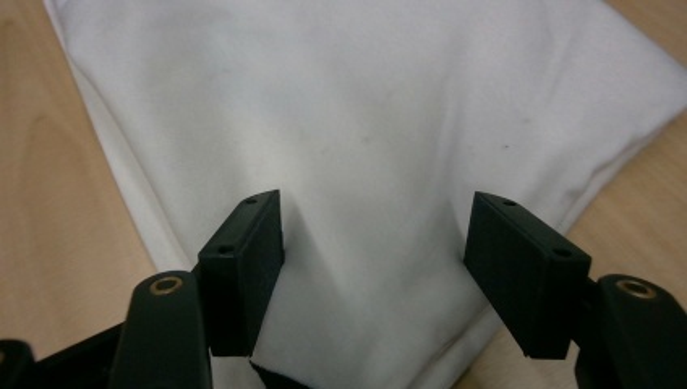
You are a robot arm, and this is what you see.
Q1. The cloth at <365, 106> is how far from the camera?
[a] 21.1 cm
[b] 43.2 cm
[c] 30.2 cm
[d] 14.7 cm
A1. d

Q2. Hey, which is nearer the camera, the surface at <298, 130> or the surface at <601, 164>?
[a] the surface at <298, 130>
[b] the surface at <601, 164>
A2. b

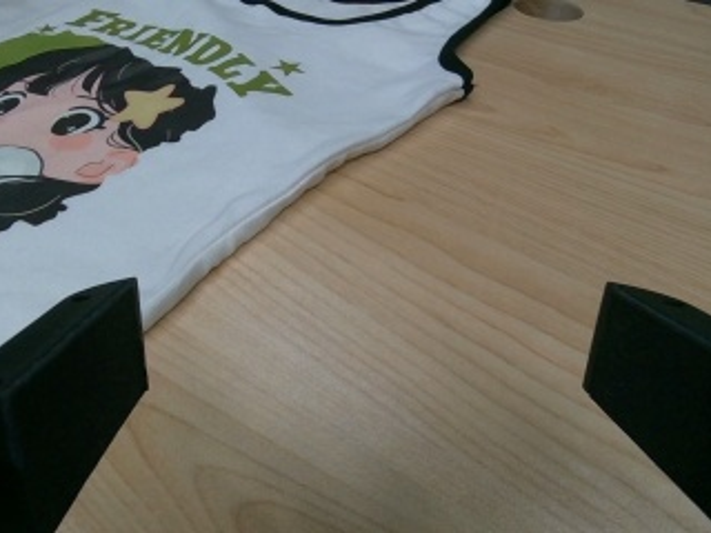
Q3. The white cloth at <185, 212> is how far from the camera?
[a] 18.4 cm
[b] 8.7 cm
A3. a

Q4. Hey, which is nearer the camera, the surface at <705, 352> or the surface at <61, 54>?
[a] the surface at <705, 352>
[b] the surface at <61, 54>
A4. a

